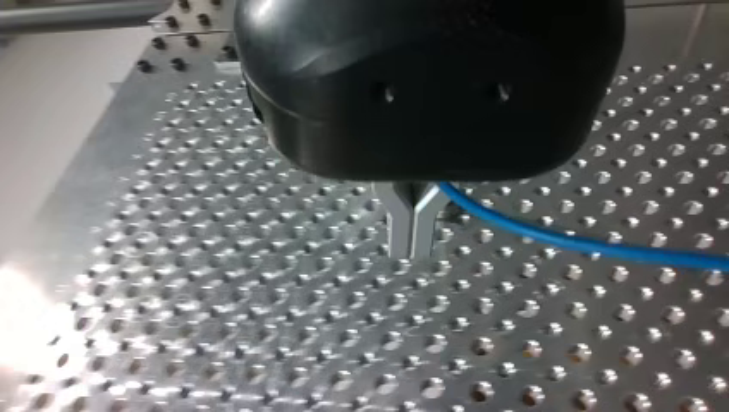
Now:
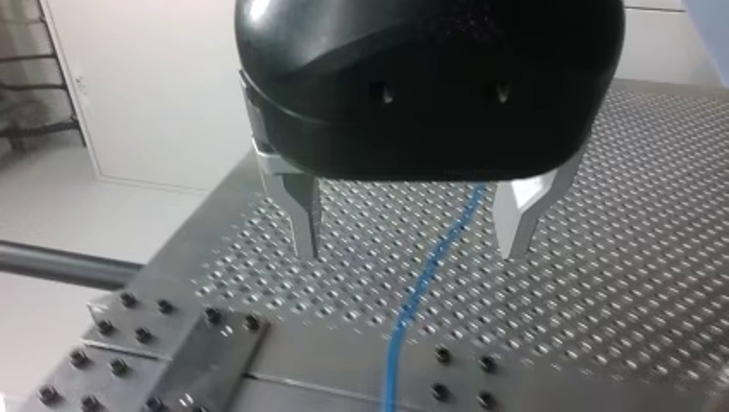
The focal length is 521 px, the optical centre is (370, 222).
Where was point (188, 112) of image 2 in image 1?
out of view
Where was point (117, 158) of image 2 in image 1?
out of view
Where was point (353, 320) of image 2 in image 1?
out of view
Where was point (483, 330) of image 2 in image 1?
out of view
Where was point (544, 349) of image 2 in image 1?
out of view
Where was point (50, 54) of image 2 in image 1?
out of view
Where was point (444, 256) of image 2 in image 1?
out of view
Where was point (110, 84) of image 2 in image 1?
out of view
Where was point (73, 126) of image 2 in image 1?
out of view
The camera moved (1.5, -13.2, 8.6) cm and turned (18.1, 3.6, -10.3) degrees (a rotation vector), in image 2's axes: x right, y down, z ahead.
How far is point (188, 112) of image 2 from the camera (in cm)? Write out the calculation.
Same point in image 1: out of view, so can't triangulate
Depth ≈ 162.7 cm
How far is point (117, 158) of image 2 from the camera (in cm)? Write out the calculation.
Same point in image 1: out of view, so can't triangulate
Depth ≈ 178.2 cm
